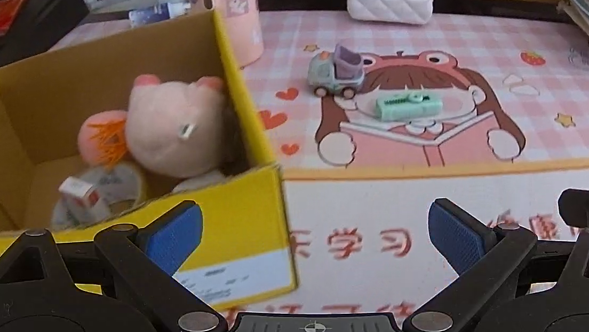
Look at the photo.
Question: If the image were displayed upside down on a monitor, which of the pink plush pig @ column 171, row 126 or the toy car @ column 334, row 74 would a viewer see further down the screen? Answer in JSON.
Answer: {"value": "the toy car"}

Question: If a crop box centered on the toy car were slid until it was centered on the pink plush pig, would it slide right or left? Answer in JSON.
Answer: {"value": "left"}

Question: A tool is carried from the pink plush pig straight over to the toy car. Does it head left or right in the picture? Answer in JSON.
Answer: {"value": "right"}

